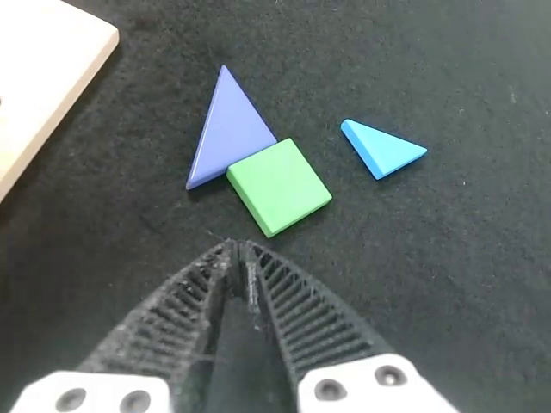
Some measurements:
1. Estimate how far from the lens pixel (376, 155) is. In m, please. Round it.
It's about 0.20 m away.
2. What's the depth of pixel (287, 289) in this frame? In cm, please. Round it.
Looks like 11 cm.
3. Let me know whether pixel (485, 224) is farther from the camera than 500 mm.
No
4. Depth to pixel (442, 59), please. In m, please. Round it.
Looks like 0.25 m.
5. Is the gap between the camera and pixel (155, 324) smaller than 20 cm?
Yes
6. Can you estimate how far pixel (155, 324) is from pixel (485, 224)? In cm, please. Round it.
Around 18 cm, point to point.
